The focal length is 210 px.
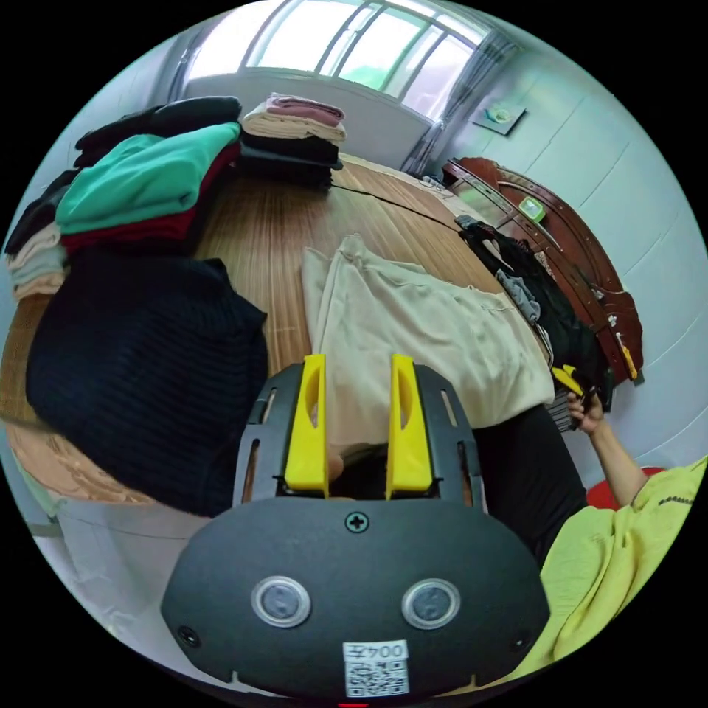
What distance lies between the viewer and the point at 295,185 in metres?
1.166

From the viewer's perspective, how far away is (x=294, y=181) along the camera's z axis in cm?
116.9

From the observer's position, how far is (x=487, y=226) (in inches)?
76.61

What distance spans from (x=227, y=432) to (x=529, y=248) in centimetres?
381.8

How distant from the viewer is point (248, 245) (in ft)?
2.405

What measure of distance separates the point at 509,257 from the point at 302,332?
261.7 cm

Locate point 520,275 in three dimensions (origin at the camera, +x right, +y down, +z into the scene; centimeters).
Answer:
(191.1, -101.6, 187.6)

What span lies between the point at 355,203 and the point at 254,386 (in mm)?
1533

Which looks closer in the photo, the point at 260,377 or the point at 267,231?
the point at 260,377

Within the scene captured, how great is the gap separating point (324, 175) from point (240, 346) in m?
1.565

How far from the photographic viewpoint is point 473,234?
2.003 m

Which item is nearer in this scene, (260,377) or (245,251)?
(260,377)

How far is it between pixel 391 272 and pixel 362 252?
0.498ft

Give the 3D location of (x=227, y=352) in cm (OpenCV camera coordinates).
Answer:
(-32.8, -2.3, 45.6)

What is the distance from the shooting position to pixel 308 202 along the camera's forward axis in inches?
42.65

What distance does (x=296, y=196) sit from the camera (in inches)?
42.53

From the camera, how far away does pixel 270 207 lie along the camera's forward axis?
3.033 feet

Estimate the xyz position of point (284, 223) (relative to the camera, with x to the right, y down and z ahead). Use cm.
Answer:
(-38.4, -70.7, 88.6)

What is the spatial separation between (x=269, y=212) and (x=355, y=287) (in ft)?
2.473

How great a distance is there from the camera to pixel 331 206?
114.8 cm
